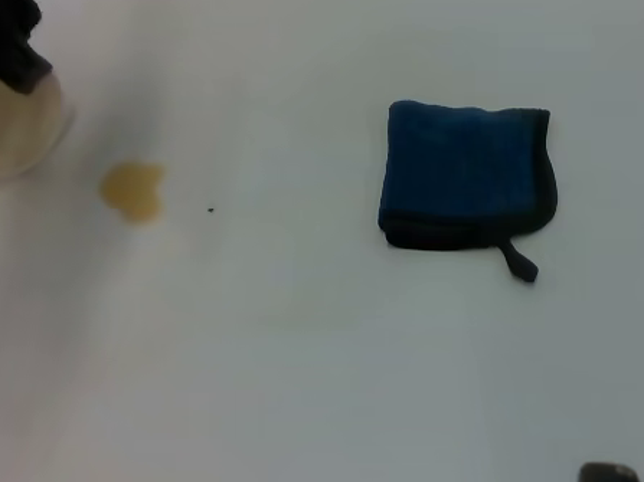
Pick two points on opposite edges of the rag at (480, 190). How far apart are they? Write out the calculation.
Physical span ≈ 11.5 cm
Opposite edges: (384, 180), (556, 198)
Span in pixels = √((556 − 384)² + (198 − 180)²) = 173 px
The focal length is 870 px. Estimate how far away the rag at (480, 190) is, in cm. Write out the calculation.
Distance = focal length × physical span / span in pixels = 870 × 11.5 / 173 = 57.8 cm
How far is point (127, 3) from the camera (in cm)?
70.0
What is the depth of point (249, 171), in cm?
60.7
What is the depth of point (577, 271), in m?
0.560
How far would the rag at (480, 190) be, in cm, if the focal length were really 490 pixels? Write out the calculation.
Distance = focal length × physical span / span in pixels = 490 × 11.5 / 173 = 32.6 cm
